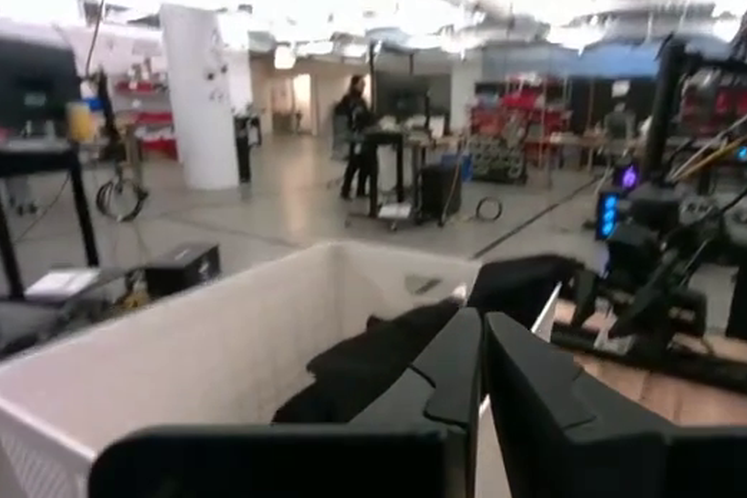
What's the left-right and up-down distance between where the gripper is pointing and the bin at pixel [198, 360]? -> 23.9 cm to the left and 19.4 cm down
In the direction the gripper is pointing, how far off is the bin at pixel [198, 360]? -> About 27.5 cm
